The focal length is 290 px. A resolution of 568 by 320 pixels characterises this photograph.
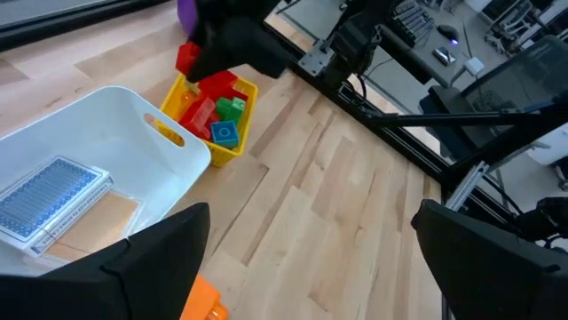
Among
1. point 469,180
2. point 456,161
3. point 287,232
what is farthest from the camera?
point 456,161

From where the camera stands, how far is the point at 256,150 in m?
0.466

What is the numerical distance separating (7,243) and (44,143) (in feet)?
0.310

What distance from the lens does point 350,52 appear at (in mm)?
570

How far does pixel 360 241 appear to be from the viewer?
0.464 metres

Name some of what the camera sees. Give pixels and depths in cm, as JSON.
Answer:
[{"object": "blue cards", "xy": [44, 190], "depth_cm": 26.3}]

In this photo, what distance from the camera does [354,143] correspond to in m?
0.609

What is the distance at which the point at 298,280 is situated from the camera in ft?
1.231

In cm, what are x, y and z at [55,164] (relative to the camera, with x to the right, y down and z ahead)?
(-23.1, 0.1, 28.4)

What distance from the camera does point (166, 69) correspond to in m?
0.470

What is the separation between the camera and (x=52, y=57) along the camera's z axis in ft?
1.261

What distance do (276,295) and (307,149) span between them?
0.262m

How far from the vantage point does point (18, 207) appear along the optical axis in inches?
9.83

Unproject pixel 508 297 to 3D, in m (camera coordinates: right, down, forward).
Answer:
(0.052, 0.031, 0.066)

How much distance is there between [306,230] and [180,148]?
21.3 cm

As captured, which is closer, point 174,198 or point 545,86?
point 174,198

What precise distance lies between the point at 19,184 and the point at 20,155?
0.029m

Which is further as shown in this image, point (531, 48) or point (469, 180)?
point (531, 48)
